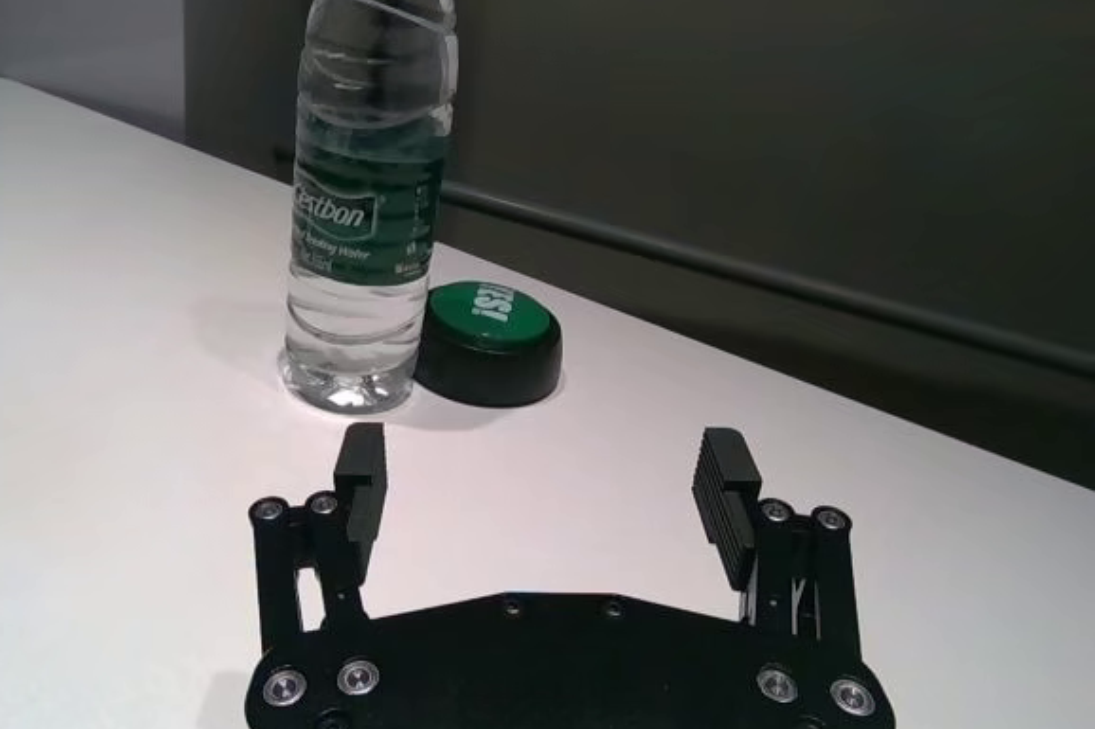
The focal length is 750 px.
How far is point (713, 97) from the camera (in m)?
0.876
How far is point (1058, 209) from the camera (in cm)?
80.5
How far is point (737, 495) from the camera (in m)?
0.156
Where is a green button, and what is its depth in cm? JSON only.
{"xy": [491, 313], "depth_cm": 39.2}
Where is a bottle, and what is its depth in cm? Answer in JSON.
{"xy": [381, 53], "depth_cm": 27.5}
